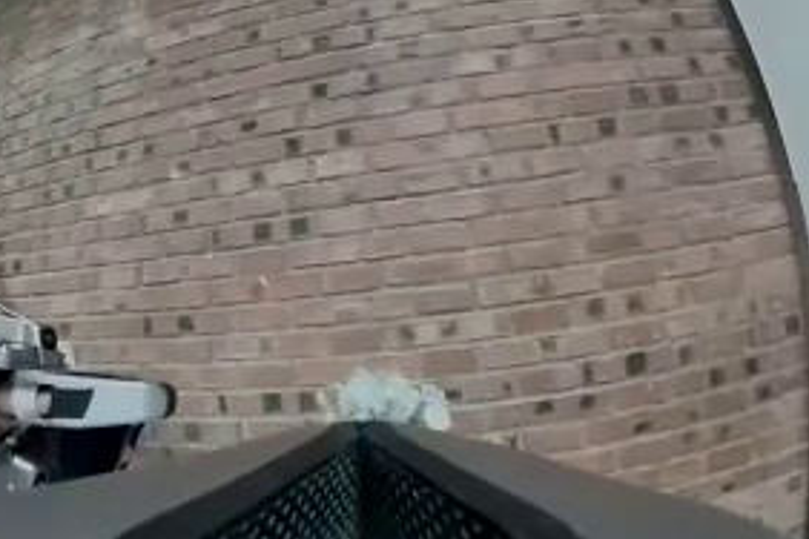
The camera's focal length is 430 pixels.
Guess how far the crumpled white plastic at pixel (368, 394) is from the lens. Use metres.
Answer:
Estimated at 0.577m.
